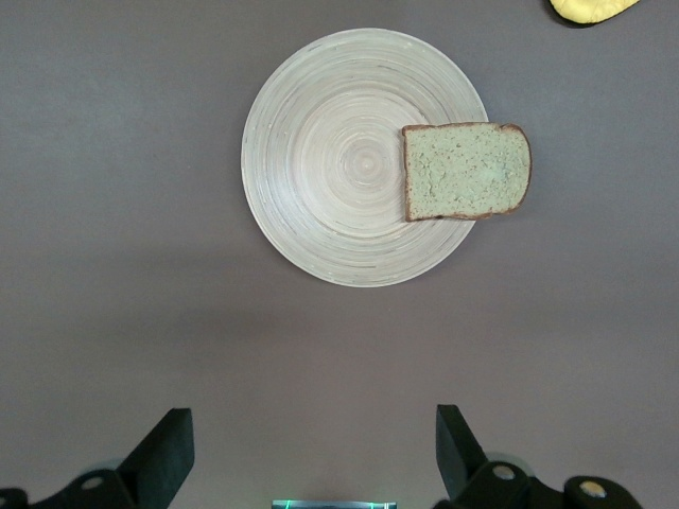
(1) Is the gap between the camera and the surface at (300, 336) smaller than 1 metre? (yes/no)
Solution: Yes.
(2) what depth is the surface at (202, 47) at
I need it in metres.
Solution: ~0.504 metres.
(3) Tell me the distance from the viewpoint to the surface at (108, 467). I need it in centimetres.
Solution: ~63.8 centimetres.
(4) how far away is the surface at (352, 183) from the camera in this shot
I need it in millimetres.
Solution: ~526 millimetres.
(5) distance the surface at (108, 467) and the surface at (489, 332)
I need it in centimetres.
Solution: ~61.7 centimetres.
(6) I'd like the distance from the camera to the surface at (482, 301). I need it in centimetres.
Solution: ~56.2 centimetres.
